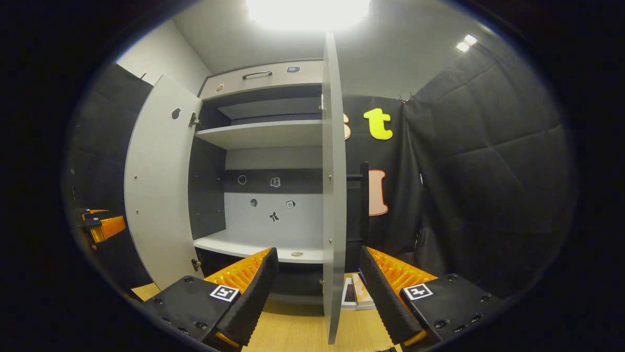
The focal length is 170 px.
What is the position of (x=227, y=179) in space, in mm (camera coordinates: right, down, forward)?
(-199, 9, 358)

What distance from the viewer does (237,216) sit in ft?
1.146

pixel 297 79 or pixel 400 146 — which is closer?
pixel 297 79

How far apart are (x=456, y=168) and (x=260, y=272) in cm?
42.7

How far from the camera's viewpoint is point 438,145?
342 mm

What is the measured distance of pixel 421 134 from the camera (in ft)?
1.363

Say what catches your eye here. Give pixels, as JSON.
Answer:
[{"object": "floor", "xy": [297, 333]}]

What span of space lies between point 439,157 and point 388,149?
0.178 m

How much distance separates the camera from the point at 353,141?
1.640 feet

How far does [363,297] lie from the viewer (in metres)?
0.239

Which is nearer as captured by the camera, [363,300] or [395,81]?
[363,300]

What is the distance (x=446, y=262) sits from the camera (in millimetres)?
289

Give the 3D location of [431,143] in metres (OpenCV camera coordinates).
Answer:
(0.327, -0.104, 0.373)

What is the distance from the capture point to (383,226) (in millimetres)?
464

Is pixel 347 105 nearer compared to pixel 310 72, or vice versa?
pixel 310 72

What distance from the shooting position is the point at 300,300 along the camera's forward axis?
245 mm

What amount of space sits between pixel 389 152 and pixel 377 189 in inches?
5.58

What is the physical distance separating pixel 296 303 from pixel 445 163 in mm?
495
